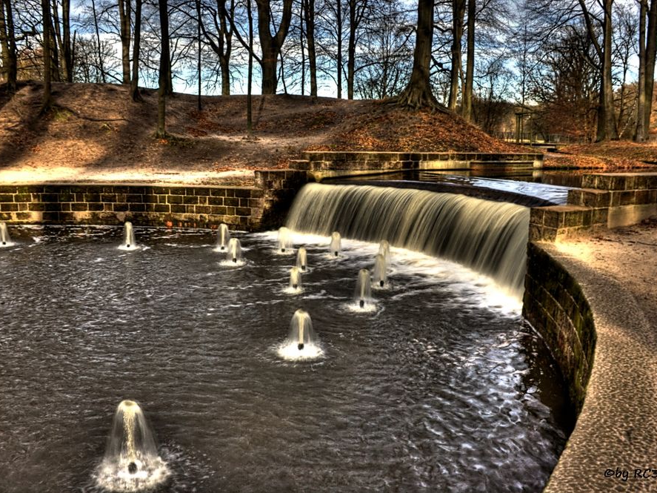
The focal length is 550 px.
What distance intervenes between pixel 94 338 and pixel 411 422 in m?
3.93

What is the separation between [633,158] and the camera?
861 inches

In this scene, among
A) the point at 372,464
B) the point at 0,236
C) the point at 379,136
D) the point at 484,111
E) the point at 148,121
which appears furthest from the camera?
the point at 484,111

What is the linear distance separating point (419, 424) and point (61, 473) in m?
2.75

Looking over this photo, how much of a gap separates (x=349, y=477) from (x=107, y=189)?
40.4ft

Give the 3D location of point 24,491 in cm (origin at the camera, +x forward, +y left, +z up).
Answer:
(375, 208, -168)

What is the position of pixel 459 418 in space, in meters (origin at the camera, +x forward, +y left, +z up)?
(4.66, -1.11, -1.46)

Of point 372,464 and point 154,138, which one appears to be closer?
point 372,464

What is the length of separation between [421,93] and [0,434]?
21777mm

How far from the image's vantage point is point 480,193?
11522 mm

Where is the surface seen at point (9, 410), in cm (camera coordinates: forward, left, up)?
(478, 278, -143)

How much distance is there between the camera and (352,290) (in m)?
8.44

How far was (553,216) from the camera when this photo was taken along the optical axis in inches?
278

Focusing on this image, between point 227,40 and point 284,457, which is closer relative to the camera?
point 284,457

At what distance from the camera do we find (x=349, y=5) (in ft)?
116

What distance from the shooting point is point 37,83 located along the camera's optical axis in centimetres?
2750

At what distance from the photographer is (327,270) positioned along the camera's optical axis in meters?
9.80

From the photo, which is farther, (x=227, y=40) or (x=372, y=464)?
(x=227, y=40)

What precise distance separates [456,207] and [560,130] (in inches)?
1612

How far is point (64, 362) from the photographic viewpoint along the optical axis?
228 inches

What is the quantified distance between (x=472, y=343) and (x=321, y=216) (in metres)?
7.72

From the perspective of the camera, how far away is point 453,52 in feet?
91.6

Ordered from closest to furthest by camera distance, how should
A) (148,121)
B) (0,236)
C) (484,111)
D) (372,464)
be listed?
(372,464)
(0,236)
(148,121)
(484,111)
